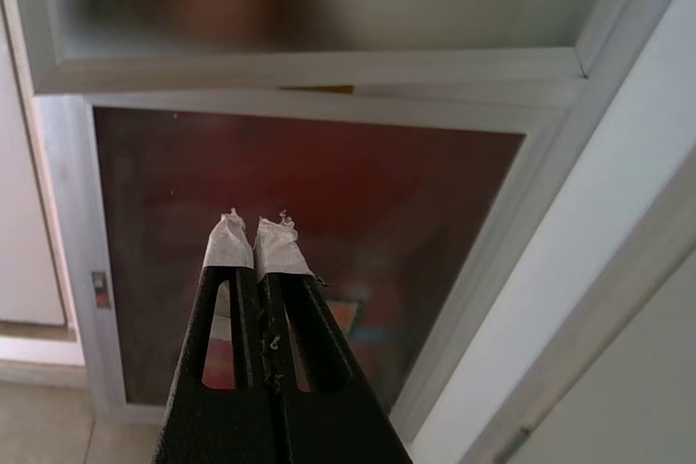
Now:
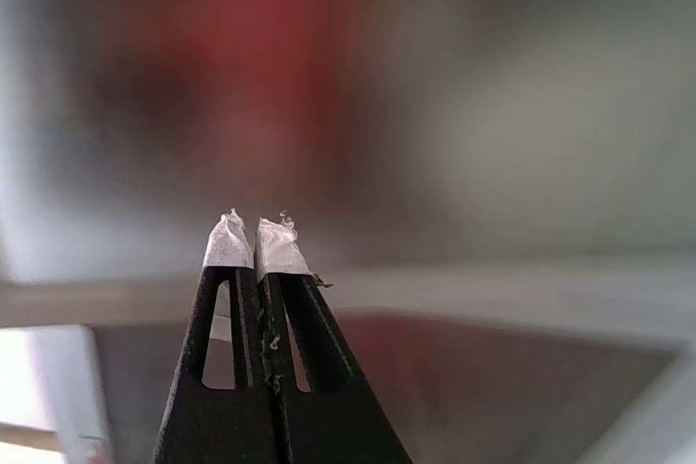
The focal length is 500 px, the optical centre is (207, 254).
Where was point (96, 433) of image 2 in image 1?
[102, 265]
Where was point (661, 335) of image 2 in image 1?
[507, 123]
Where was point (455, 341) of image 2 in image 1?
[370, 143]
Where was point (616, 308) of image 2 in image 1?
[474, 101]
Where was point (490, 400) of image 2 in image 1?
[401, 198]
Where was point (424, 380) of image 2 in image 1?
[352, 183]
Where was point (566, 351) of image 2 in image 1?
[448, 145]
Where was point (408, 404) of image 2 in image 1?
[343, 209]
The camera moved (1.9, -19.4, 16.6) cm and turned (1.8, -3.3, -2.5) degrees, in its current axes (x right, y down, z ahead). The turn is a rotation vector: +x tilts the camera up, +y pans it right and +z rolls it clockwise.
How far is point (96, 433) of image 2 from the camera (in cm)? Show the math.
Match in image 1: (102, 265)
Lens distortion: small
With the camera's turn undone = (102, 265) rotated by (-1.8, 3.3, 2.5) degrees = (131, 277)
Parallax in y = 277 - 433 = -156 px
Pixels from centre = 277 - 254 = 23 px
Depth = (focal length * move down - pixels from centre * move ahead) / parallax = (500 * (-19.4) - 23 * 16.6) / (-156) = (-9700 - 381.8) / (-156) = -10081.8 / (-156) = 64.6 cm
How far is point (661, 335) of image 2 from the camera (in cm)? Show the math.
Match in image 1: (507, 123)
Lens distortion: too large to triangulate
Estimated depth ~ 42.0 cm
